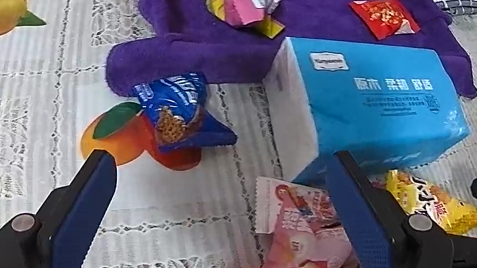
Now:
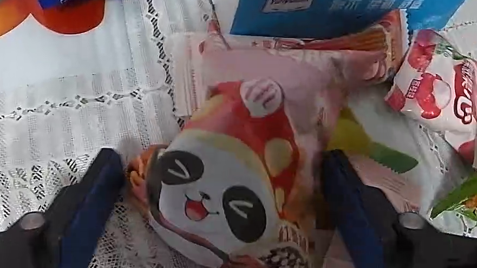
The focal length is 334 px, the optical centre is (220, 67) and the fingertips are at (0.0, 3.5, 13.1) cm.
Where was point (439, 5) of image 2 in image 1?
[433, 151]
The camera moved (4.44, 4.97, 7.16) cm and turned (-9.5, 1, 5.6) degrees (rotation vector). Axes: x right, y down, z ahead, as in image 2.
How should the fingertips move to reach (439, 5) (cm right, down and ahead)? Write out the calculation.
Match in image 1: (433, 151)
Lens distortion: too large to triangulate
Depth ≈ 16.2 cm
Right of the camera ≈ 12.8 cm
Down from the camera ≈ -3.6 cm
From the fingertips = (right, down, depth) − fingertips = (12.8, -3.6, 16.2) − (0.0, 3.5, 13.1) = (12.8, -7.1, 3.1) cm
Would closing now pinch that exact spot? no
